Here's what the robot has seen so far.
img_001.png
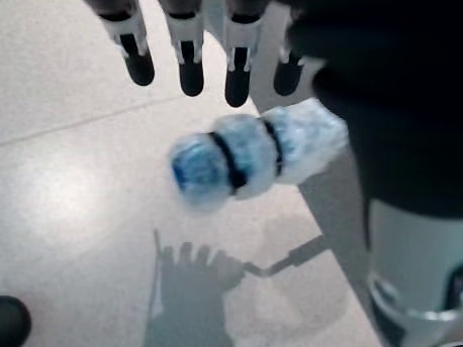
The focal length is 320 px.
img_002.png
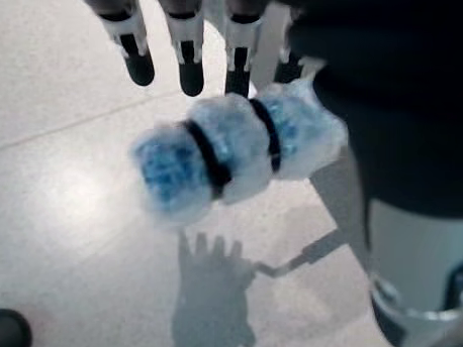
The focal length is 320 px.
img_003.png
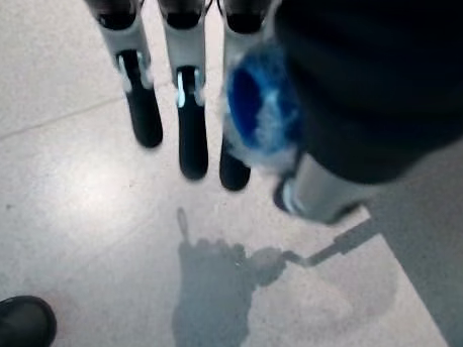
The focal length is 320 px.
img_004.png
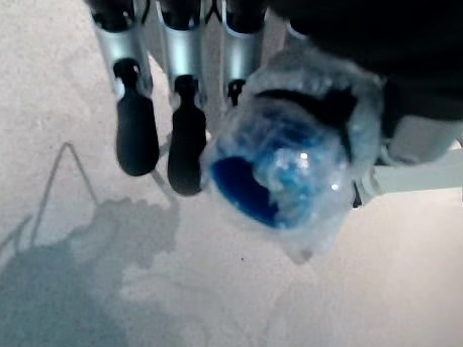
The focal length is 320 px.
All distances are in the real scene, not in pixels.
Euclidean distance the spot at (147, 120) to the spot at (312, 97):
2.6 in
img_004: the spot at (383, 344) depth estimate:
25.9 in
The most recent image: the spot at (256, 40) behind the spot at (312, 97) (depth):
1.5 in
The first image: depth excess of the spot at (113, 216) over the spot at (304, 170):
7.7 in
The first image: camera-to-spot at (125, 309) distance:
14.8 in
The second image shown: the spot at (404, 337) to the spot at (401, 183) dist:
2.9 in
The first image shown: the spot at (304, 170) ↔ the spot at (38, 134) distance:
15.4 in
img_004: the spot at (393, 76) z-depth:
2.8 in
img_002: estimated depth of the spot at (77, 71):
18.4 in
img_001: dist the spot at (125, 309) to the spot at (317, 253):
11.0 in
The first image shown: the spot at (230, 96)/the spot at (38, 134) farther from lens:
The spot at (38, 134)
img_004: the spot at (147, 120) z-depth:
4.9 in
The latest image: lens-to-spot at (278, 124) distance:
3.4 in
